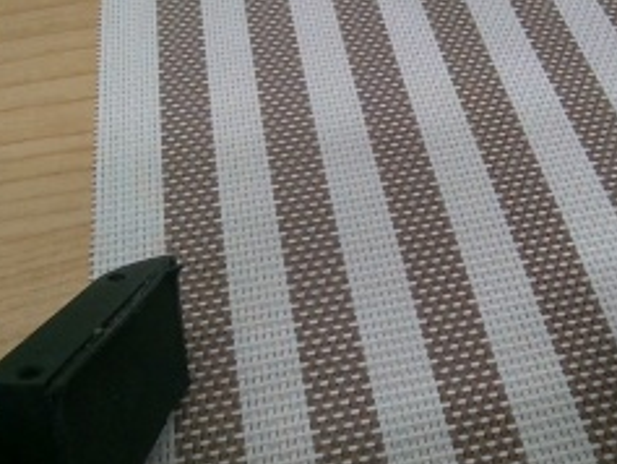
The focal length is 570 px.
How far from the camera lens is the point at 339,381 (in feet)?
0.32

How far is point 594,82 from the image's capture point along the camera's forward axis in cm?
12.8

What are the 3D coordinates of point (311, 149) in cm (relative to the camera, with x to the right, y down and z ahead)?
(0.1, -1.8, 12.5)

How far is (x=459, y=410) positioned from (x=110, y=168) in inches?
3.46

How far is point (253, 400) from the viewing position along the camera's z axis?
0.10 meters

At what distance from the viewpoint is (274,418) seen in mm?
96

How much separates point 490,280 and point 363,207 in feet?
0.10

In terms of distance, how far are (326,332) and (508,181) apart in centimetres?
5.0

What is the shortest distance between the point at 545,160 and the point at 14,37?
0.13 m

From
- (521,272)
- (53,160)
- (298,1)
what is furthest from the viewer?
(298,1)

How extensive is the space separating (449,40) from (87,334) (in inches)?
4.34

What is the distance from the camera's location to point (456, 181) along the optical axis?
0.12m

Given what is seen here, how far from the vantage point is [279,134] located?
128mm

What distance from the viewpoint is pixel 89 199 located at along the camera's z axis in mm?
124

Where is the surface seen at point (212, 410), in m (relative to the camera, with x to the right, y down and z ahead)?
(-0.016, 0.031, 0.097)

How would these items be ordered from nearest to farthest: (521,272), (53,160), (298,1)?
(521,272) → (53,160) → (298,1)

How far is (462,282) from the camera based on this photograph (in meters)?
0.10

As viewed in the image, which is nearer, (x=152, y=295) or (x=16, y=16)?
(x=152, y=295)

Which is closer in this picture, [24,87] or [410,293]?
[410,293]

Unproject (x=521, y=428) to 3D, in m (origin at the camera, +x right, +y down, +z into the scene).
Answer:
(0.036, 0.033, 0.090)

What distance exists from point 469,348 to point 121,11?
122 millimetres

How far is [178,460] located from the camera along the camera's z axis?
9.4cm

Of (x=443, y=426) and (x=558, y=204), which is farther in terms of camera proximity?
(x=558, y=204)
